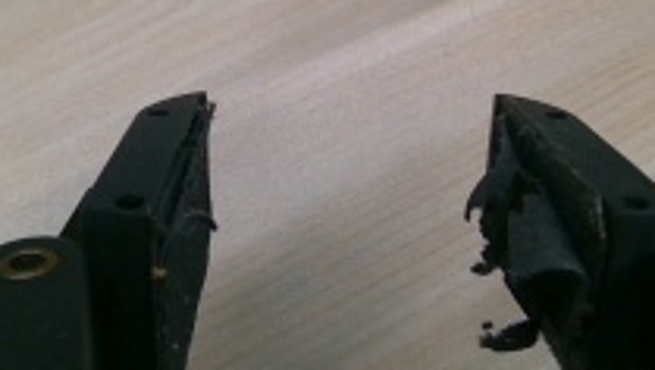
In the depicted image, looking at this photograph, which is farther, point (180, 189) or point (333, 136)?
point (333, 136)

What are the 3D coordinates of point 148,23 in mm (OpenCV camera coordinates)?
(-41, -37, 149)

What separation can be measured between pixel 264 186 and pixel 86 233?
67mm

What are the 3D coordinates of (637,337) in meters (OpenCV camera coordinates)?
(0.034, 0.017, 0.079)

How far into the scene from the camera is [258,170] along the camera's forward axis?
5.48 inches

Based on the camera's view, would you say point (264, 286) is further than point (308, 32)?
No

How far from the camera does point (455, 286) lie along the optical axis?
0.134 meters

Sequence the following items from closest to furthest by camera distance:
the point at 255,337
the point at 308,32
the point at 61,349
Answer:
the point at 61,349, the point at 255,337, the point at 308,32

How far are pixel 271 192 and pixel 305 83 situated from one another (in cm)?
2.7

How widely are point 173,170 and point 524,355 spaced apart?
0.080 metres

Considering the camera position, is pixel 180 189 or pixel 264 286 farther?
pixel 264 286

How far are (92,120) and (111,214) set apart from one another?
7.4cm

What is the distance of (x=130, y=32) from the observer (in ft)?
0.484

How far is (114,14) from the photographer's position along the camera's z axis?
149 mm

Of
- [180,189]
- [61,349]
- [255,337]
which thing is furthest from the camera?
[255,337]

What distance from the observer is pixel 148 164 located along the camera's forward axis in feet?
0.268

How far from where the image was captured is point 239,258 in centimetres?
13.1

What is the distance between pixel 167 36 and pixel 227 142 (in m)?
0.030

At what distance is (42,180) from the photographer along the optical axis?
0.133 meters

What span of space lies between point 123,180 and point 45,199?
6.3cm

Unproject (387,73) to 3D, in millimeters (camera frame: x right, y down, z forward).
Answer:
(13, -25, 151)

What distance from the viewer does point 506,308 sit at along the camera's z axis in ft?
0.440

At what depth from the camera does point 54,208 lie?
0.132m
